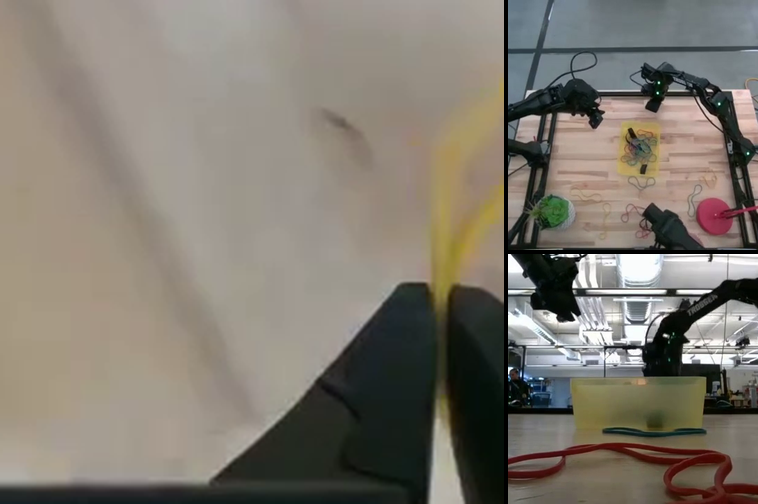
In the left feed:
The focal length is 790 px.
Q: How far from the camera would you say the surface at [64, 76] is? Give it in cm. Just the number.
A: 13.9
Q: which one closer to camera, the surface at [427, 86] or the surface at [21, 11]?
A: surface at [427, 86]
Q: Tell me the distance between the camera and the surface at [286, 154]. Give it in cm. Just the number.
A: 12.9
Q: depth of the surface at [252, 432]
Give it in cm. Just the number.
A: 15.1
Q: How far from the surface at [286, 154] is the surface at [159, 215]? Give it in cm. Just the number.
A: 2.7
